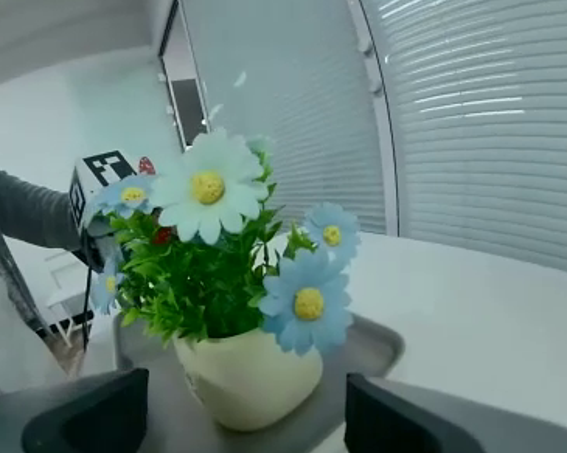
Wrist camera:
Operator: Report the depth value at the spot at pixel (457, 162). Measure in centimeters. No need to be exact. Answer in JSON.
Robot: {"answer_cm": 45}
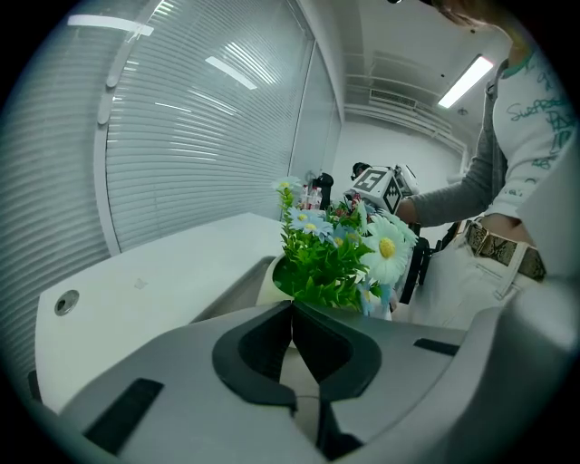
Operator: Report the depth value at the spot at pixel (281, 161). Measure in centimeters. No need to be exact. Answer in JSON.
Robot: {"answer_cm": 94}
